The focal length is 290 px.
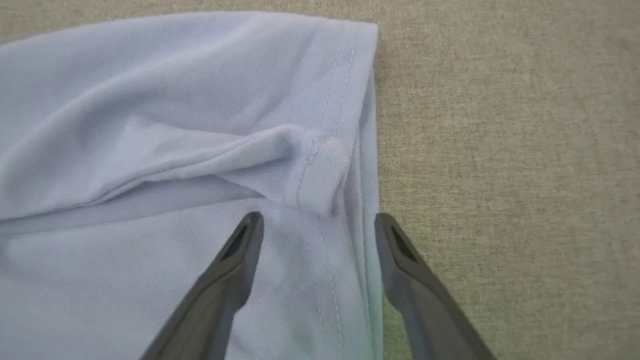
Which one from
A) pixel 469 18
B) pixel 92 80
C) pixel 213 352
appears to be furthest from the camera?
pixel 469 18

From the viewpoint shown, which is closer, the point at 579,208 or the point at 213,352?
the point at 213,352

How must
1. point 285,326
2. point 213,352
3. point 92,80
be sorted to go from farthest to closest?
point 92,80
point 285,326
point 213,352

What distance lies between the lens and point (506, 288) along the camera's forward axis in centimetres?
11.9

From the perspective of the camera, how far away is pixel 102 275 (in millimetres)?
119

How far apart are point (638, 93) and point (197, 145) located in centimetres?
22.0

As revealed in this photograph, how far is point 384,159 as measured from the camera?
0.439 feet

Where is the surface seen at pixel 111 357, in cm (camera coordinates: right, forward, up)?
(-8.1, 11.0, -6.9)

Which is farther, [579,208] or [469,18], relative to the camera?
[469,18]

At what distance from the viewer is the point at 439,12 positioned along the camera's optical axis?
159 millimetres

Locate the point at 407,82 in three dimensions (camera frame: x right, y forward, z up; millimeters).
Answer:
(43, 145, 48)

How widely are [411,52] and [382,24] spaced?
2.3 centimetres

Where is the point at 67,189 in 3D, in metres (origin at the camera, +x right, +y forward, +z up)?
(-0.111, 0.126, -0.004)

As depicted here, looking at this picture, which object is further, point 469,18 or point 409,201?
point 469,18

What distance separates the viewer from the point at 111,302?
11.6cm

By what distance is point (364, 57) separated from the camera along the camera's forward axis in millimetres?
136

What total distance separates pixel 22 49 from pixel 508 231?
23.8 centimetres

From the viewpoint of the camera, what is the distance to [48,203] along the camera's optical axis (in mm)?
124

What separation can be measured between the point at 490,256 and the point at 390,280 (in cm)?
6.1

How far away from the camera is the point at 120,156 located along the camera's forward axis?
0.414 feet

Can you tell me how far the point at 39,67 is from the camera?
0.132 m

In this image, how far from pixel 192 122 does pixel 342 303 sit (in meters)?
0.101

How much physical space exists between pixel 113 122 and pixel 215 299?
0.105 m
